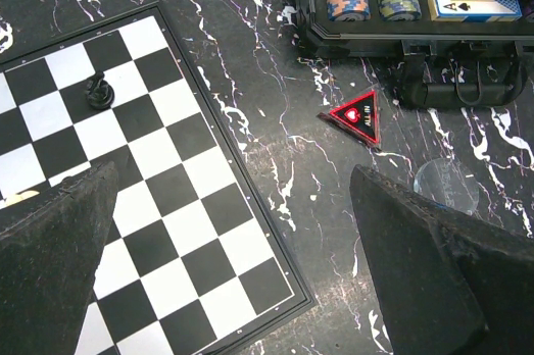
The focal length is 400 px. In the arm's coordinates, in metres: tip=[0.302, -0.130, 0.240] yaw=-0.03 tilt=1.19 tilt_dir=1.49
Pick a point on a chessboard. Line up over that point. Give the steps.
Chessboard: pixel (197, 272)
Spot straight below the gripper: (204, 218)
Gap right in the image ≈ -0.004 m
Gap up in the image ≈ -0.043 m
Image right, in the arm's axes = (cos(yaw), sin(yaw)) = (cos(-0.03), sin(-0.03)) = (1.000, -0.030)
Image up, in the arm's axes = (-sin(yaw), cos(yaw)) = (0.030, 1.000)
Move = gap right · image right + gap up · image up = -0.004 · (1.000, -0.030) + (-0.043) · (0.030, 1.000) = (-0.005, -0.043) m
New position = tip + move = (0.302, -0.130) + (-0.005, -0.043) = (0.297, -0.173) m
Distance to move = √((-0.005)² + (-0.043)²) = 0.043 m
Lined up before moving (within 0.02 m)? 0.043 ≥ 0.02, so no
